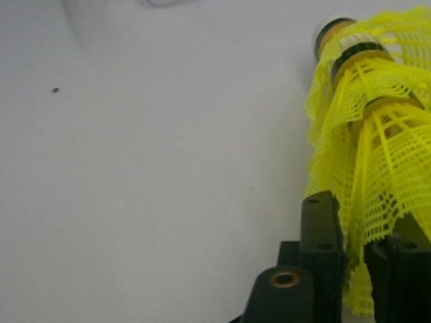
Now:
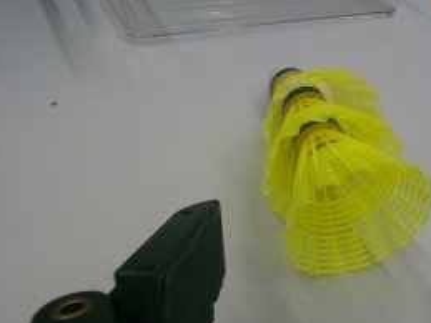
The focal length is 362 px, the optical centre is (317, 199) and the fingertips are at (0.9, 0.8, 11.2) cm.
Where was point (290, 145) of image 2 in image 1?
[344, 127]
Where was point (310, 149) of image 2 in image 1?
[376, 134]
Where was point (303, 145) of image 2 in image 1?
[365, 127]
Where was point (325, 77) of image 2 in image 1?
[392, 27]
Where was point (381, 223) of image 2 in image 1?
out of view
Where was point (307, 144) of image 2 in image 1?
[370, 125]
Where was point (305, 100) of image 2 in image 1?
[365, 62]
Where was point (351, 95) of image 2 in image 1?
out of view
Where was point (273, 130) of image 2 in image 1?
[321, 108]
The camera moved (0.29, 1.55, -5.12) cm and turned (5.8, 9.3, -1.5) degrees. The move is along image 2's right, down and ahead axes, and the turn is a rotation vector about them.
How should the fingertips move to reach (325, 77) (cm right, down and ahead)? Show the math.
In image 1: (392, 27)
Lens distortion: small
Corrected for the turn = (392, 27) rotated by (-5.8, -9.3, 1.5) degrees = (334, 74)
Shift in x = 334 - 325 = 9 px, too small to triangulate
Estimated depth ~ 18.3 cm
Right of the camera = (x - centre x) * depth / focal length = (325 - 317) * 18.3 / 362 = 0.4 cm
Down from the camera = (y - centre y) * depth / focal length = (77 - 199) * 18.3 / 362 = -6.2 cm
From the fingertips = (right, down, depth) - fingertips = (0.4, -6.2, 18.3) - (0.9, 0.8, 11.2) = (-0.5, -7.0, 7.1) cm
Between the fingers? no
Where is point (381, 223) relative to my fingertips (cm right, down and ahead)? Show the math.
In image 1: out of view, so can't triangulate
Estimated depth ~ 17.6 cm
Right of the camera = (x - centre x) * depth / focal length = (381 - 317) * 17.6 / 362 = 3.1 cm
Down from the camera = (y - centre y) * depth / focal length = (223 - 199) * 17.6 / 362 = 1.2 cm
From the fingertips = (right, down, depth) - fingertips = (3.1, 1.2, 17.6) - (0.9, 0.8, 11.2) = (2.2, 0.4, 6.4) cm
Between the fingers? no
